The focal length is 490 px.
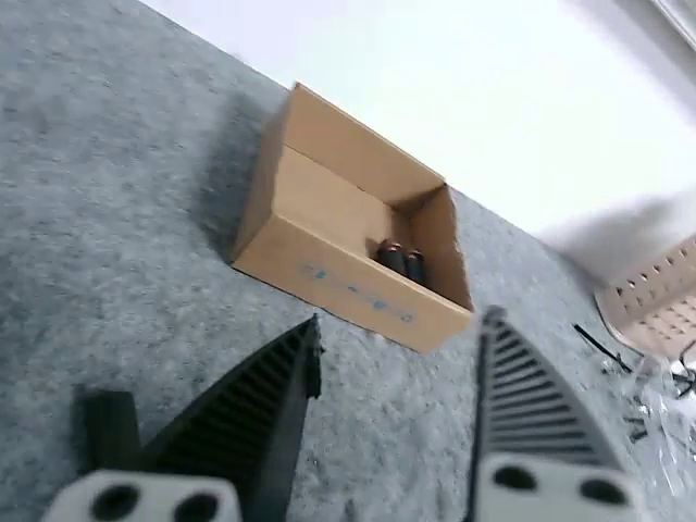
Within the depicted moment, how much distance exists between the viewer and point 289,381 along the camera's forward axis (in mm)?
109

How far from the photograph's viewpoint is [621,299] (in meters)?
0.644

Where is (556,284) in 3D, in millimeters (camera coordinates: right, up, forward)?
(238, -26, 563)

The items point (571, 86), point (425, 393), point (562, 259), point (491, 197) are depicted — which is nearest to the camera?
point (425, 393)

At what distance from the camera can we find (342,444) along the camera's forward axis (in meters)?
0.258

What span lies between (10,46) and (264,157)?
15.9cm

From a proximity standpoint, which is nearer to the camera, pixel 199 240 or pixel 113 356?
pixel 113 356

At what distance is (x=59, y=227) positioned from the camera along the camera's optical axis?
0.769ft

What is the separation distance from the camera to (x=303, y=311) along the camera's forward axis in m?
0.299

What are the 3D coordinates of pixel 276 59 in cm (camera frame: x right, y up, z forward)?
(-6.3, 17.9, 43.5)

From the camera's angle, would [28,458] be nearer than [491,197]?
Yes

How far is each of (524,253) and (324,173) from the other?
0.916 feet

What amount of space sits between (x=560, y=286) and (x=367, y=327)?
33.9 cm

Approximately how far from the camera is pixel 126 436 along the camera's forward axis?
7.38 inches

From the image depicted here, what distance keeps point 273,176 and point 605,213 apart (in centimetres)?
48.5

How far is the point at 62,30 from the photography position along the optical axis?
12.55 inches

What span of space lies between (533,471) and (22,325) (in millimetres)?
201

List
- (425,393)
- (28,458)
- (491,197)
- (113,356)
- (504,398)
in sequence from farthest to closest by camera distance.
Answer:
1. (491,197)
2. (425,393)
3. (113,356)
4. (28,458)
5. (504,398)

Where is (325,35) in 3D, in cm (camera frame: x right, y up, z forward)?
(-1.9, 19.4, 42.2)

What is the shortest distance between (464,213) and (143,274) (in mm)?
365

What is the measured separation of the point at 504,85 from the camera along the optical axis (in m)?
0.471

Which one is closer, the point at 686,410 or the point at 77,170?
the point at 77,170

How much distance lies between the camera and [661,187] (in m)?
0.589
